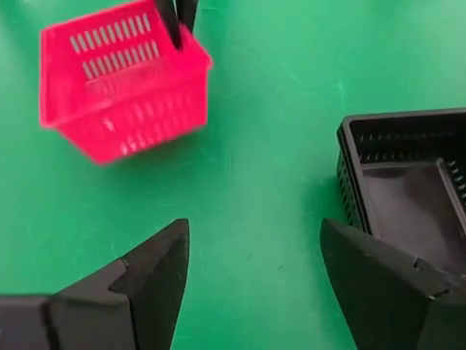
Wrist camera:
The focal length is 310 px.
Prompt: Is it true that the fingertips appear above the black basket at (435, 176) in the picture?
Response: no

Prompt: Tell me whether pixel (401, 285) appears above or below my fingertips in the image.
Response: below

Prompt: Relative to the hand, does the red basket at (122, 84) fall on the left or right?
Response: left

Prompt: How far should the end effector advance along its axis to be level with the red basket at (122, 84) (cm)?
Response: 20.2

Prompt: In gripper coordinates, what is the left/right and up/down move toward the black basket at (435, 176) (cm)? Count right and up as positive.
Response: 16.6, -3.6

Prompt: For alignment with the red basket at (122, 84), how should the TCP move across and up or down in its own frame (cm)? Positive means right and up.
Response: -10.5, 3.4

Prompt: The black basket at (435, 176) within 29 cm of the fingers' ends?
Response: yes

